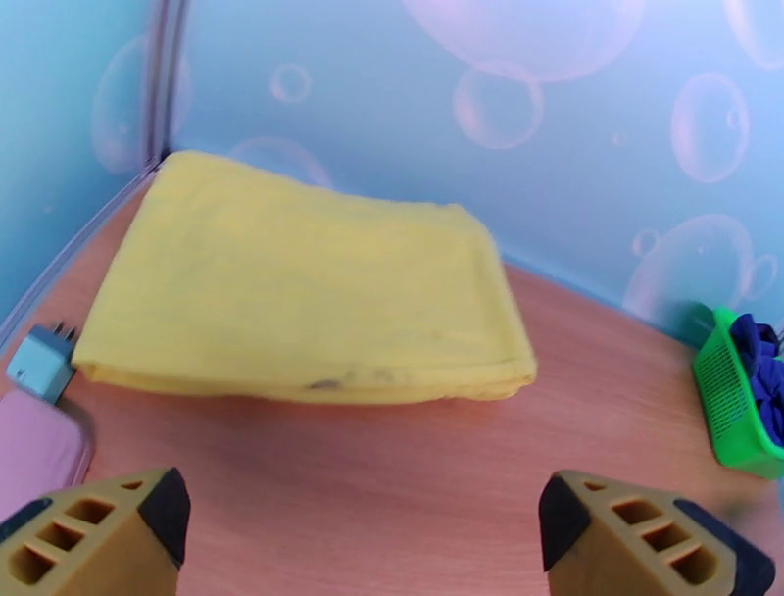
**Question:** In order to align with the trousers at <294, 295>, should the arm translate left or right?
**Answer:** Left

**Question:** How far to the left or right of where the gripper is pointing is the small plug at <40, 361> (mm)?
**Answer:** Left by 222 millimetres

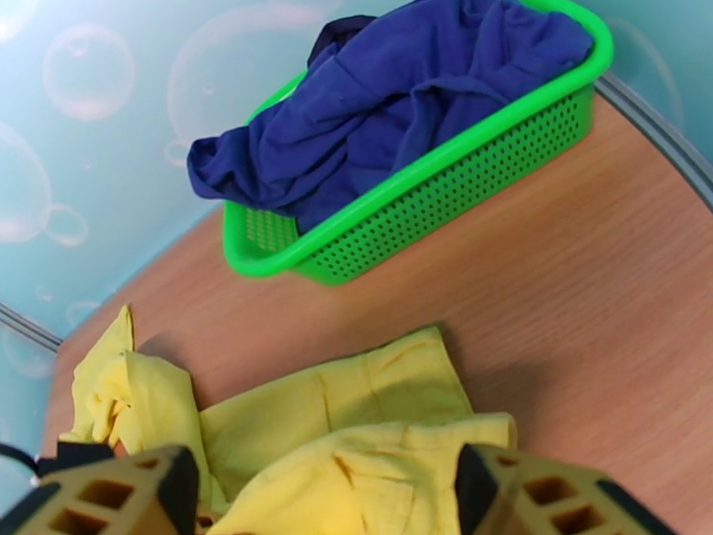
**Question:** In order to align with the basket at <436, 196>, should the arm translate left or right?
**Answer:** Right

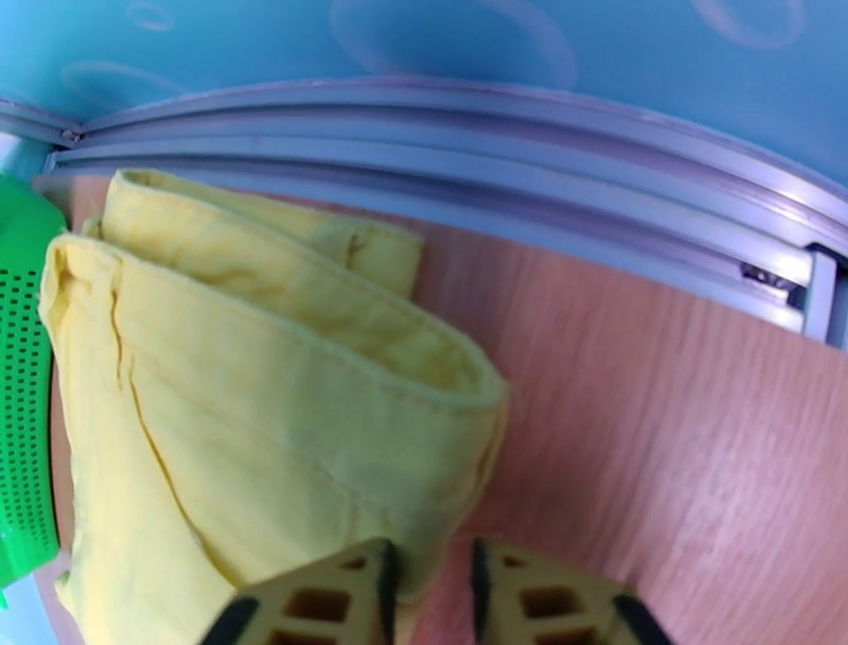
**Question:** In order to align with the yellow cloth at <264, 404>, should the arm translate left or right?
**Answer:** Left

